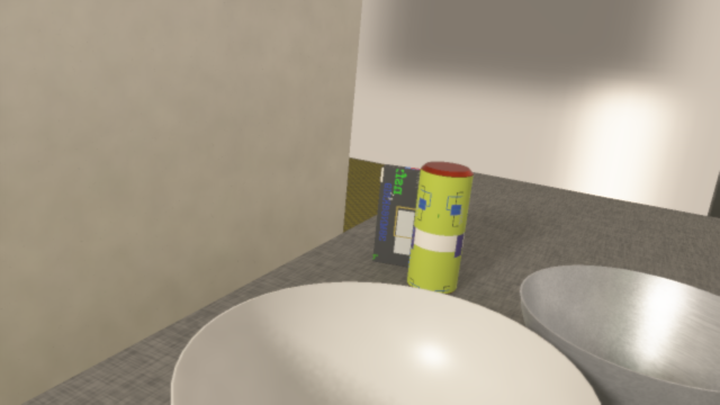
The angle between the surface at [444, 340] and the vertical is 18°.
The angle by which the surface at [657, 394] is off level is 74°.
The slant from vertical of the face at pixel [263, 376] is 35°.
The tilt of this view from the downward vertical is 74°.
